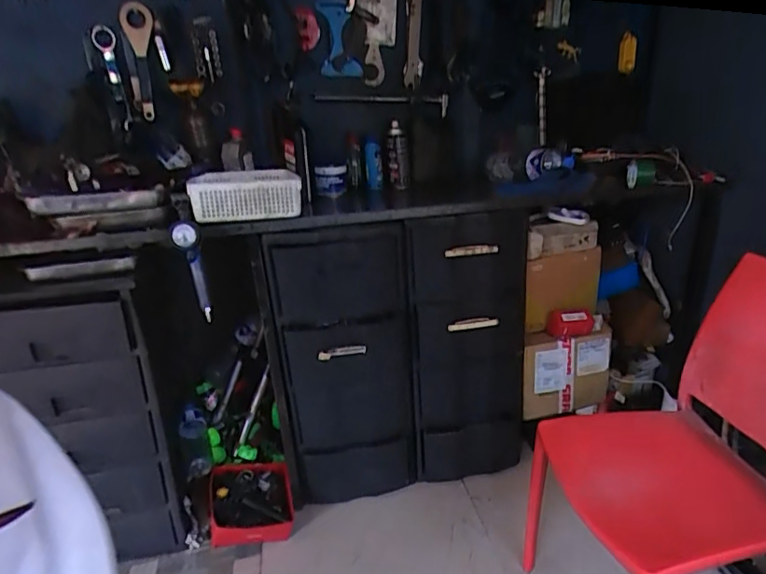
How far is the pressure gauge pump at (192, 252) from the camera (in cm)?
116.0
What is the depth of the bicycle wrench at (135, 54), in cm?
137.5
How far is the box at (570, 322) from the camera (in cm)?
156.6
